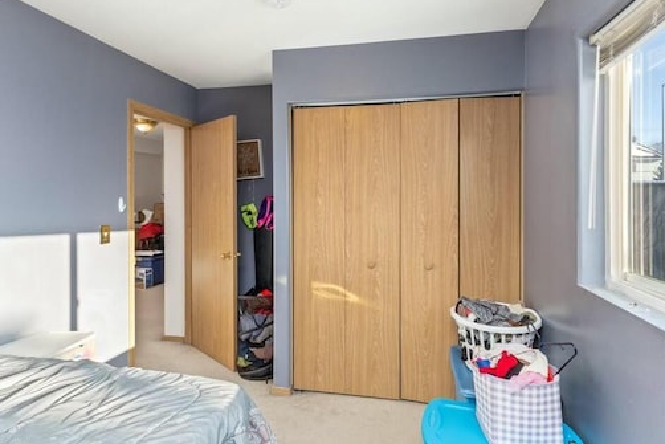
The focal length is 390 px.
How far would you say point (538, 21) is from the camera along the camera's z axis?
2029mm

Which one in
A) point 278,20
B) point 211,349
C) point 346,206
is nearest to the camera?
point 278,20

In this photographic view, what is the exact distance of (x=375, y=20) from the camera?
2184mm

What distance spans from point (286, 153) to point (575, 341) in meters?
1.96

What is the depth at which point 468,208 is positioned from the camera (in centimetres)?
243

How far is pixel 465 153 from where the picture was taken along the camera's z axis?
7.93 feet

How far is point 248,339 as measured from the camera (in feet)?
10.0

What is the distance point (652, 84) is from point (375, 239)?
1669 mm

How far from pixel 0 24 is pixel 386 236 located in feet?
7.80

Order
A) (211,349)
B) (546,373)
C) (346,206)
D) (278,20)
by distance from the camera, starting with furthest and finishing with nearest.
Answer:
(211,349) > (346,206) > (278,20) > (546,373)

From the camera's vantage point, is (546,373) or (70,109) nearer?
(546,373)

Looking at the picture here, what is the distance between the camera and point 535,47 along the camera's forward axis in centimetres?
208

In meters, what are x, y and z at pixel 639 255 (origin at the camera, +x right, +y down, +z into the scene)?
(1.08, 0.11, 1.35)

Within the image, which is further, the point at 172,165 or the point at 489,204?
the point at 172,165

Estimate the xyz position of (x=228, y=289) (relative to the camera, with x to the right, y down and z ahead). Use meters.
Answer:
(-0.83, 0.53, 3.13)

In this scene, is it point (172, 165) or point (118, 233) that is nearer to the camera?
point (118, 233)

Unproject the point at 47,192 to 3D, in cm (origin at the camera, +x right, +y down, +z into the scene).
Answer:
(-159, -17, 218)

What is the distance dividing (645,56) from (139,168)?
7155 millimetres

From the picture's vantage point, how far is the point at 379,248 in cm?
260

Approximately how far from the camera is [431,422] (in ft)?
5.24

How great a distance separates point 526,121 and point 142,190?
21.3ft

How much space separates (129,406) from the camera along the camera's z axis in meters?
1.23

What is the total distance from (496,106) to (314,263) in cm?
157
